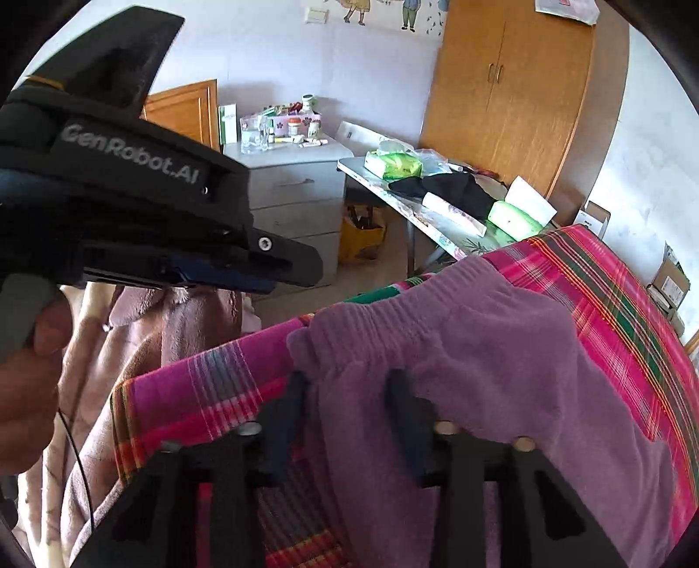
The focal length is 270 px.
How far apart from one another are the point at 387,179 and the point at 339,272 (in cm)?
62.1

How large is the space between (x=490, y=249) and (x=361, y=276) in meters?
0.772

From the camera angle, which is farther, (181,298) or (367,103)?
(367,103)

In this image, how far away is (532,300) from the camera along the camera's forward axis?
136mm

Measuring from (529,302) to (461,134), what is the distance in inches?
49.21

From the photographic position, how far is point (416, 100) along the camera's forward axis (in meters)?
1.066

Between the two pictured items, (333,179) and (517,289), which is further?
(333,179)

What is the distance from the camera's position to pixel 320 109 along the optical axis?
981 mm

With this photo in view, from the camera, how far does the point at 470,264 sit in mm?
156

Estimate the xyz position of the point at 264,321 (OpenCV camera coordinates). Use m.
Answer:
(-0.314, 0.055, 0.993)

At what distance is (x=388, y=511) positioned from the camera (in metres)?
0.081

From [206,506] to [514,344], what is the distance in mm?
167

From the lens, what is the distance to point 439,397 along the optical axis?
0.365ft

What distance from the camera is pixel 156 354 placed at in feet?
1.182

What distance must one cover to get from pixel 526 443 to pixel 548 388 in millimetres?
62

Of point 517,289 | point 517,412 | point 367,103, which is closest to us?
point 517,412

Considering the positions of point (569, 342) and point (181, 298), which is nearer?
point (569, 342)

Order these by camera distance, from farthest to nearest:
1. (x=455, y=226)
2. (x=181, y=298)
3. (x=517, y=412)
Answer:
(x=455, y=226) > (x=181, y=298) > (x=517, y=412)

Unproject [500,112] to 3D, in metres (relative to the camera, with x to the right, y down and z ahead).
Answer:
(0.628, -0.795, 0.741)

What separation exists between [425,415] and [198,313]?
0.386 metres

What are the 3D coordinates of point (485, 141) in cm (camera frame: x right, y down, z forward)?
(59.6, -71.5, 88.3)

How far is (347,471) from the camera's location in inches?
3.61

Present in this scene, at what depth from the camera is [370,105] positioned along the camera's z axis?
1040 millimetres
